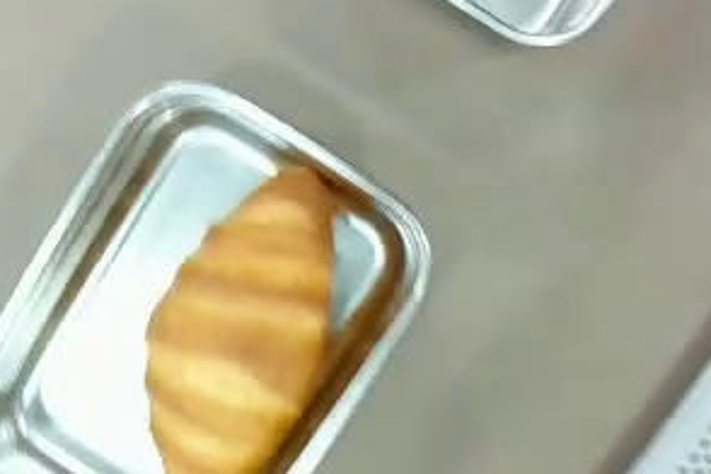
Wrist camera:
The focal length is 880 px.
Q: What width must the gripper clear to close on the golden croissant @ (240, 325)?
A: Approx. 6.6 cm
